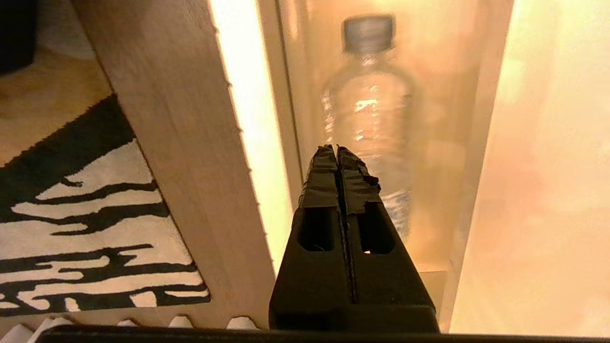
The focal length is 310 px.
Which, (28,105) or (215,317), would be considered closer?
(28,105)

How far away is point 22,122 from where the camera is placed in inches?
23.30

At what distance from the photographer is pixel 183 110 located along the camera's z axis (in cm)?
58.3

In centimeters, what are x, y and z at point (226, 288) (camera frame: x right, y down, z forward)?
(-22.0, 31.8, 83.9)

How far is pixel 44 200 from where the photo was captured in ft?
2.254

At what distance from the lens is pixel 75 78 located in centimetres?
55.1

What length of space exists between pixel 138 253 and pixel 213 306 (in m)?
0.260

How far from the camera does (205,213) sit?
70.8 centimetres

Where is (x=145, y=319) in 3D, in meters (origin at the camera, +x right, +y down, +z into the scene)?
(-0.486, 0.446, 0.920)

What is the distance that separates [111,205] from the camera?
693 mm

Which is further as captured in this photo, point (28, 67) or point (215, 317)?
point (215, 317)

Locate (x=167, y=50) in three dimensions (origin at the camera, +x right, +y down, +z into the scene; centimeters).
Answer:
(-24.1, -21.1, 52.9)

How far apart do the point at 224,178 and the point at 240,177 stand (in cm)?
3.5

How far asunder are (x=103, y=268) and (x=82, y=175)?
0.291 meters

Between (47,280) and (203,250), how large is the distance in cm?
45.9

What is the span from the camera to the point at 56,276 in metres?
0.814

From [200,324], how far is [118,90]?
71.1cm

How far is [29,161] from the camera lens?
635mm

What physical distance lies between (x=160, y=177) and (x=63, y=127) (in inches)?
7.92

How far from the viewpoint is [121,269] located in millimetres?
800
